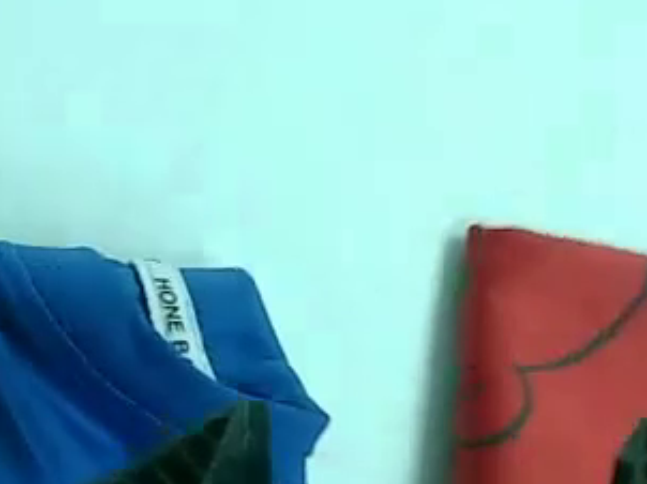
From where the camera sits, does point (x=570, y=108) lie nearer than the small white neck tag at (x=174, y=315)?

no

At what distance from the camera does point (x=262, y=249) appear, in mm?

247

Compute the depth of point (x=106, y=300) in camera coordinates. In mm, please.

215

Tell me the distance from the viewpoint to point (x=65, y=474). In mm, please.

205

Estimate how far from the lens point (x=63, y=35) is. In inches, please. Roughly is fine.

10

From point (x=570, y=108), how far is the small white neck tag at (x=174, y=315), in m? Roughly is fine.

0.14

